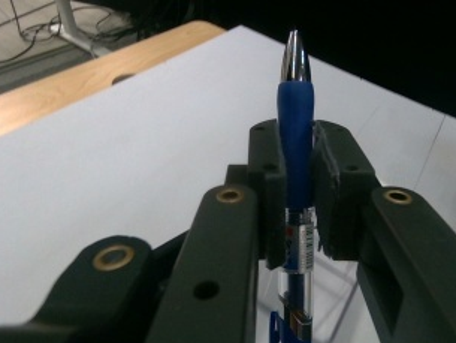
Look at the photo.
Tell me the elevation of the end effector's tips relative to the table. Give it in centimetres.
18.3cm
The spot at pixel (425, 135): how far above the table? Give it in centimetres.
0.0cm
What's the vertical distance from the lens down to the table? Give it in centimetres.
25.7cm
